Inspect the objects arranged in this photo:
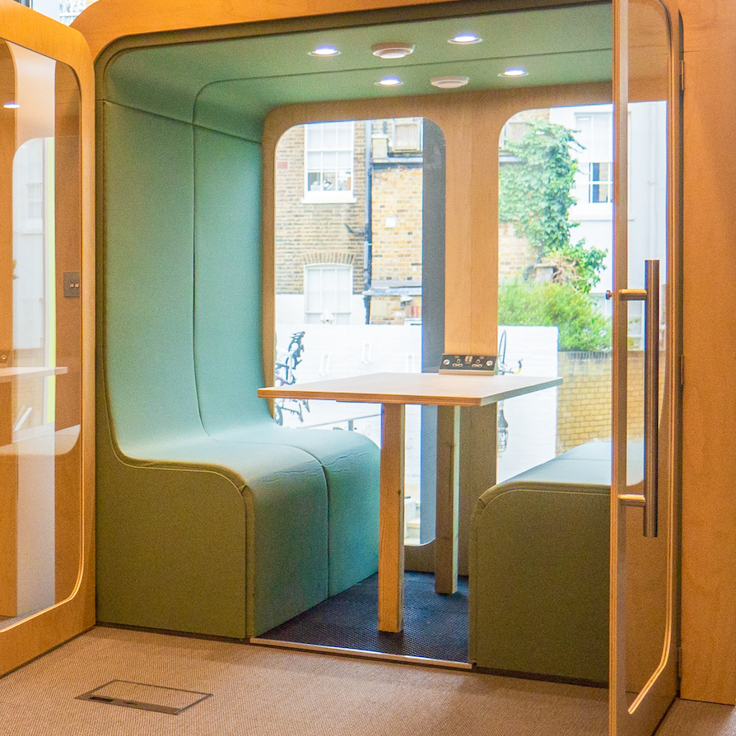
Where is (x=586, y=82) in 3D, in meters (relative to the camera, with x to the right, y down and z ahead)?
(0.97, -1.26, 4.54)

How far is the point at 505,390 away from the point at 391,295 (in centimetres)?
134

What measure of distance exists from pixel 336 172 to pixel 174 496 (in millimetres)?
1914

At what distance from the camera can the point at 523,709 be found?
321 cm

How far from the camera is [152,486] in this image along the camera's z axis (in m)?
3.90

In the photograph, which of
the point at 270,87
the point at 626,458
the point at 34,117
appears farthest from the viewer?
the point at 270,87

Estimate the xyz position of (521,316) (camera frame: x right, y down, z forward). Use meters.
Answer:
(0.70, -0.24, 4.72)

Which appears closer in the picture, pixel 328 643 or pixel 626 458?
pixel 626 458

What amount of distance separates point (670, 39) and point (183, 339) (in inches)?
93.6

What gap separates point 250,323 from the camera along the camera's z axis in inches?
202

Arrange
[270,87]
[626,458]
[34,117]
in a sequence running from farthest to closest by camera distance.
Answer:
[270,87] > [34,117] > [626,458]

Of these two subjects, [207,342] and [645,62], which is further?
[207,342]

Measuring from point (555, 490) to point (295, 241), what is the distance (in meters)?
2.21

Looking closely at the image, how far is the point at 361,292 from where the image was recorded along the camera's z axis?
5.00 metres

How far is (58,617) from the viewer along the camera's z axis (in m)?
3.76

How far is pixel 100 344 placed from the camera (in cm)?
396

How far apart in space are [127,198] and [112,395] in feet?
2.57

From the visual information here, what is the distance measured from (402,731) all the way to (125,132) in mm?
2470

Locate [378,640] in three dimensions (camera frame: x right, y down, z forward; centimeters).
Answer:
(4, 101, 385)

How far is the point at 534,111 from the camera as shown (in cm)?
465

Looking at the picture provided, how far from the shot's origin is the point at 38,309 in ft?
12.0

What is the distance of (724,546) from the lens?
330cm

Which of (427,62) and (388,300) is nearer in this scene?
(427,62)
